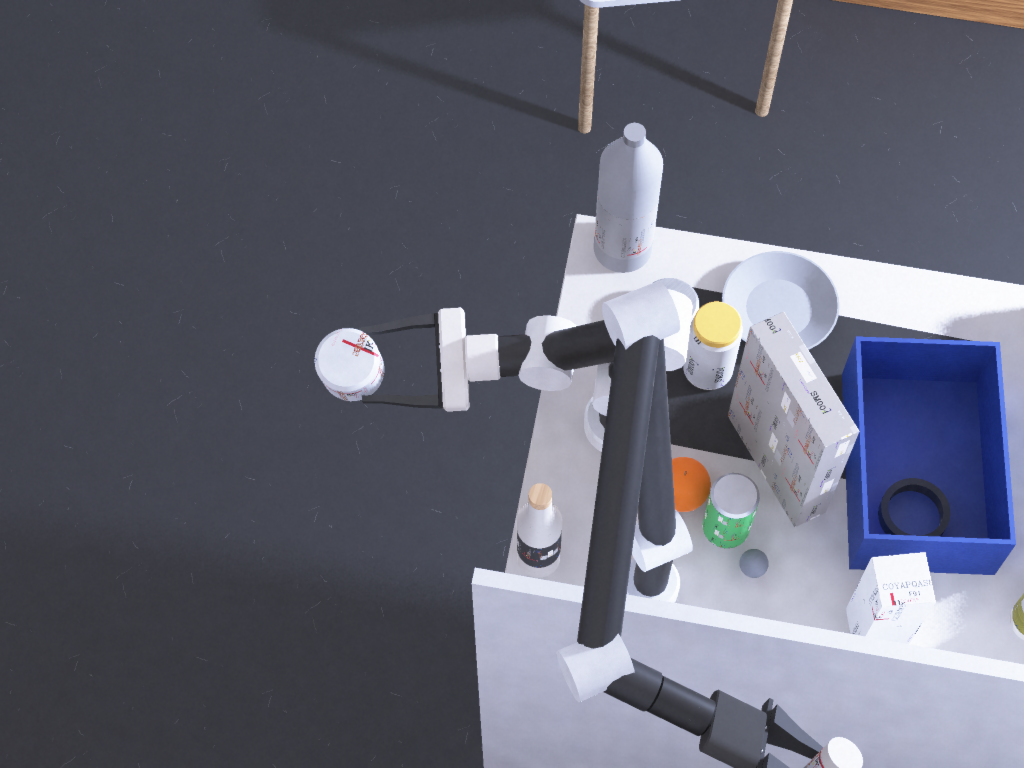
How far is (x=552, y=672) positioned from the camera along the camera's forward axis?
7.886 feet

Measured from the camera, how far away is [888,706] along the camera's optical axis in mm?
2267

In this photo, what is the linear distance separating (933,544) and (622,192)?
636 millimetres

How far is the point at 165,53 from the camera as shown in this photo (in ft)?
12.968

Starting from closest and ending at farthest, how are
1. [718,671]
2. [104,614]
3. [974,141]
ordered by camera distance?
[718,671] < [104,614] < [974,141]

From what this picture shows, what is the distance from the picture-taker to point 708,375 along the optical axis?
259.5 cm

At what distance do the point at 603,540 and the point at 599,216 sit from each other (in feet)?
2.534

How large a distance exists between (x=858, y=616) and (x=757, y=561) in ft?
0.511

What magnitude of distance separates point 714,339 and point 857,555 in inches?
13.83

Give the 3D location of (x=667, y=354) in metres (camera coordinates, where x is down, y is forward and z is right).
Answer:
(-0.037, 2.306, 0.196)

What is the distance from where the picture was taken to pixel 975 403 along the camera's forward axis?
103.54 inches

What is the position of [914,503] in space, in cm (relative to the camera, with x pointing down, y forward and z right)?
(16.8, 256.3, 56.5)

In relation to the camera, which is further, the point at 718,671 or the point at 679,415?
the point at 679,415

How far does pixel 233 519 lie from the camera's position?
3485 mm

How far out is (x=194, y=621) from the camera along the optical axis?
339.7 centimetres

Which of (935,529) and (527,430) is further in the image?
(527,430)

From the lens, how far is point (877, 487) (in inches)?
101.32

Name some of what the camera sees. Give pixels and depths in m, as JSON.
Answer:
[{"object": "plate", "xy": [786, 291], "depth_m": 2.709}, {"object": "can", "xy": [730, 510], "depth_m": 2.432}]
